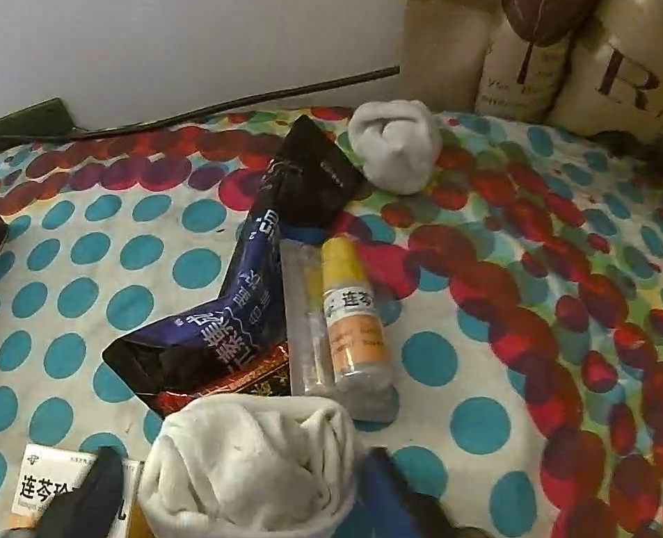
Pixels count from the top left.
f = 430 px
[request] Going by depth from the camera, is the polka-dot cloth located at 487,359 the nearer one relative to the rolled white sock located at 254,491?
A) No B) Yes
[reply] A
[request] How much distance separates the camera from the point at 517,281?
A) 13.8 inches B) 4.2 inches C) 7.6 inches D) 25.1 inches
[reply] C
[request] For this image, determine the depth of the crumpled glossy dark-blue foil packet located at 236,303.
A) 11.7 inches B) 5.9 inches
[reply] B
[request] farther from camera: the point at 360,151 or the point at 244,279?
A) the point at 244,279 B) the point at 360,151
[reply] B
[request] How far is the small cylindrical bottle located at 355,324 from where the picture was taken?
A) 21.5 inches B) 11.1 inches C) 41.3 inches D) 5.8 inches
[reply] D
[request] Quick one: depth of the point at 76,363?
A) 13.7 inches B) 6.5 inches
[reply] B
